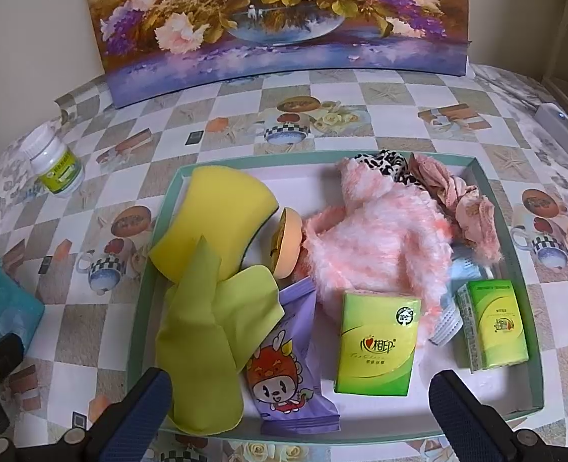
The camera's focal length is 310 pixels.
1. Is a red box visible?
no
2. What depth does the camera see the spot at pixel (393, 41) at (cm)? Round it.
39 cm from the camera.
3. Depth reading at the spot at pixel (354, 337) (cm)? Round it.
It's 17 cm away.
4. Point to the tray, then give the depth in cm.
(525, 308), 17 cm
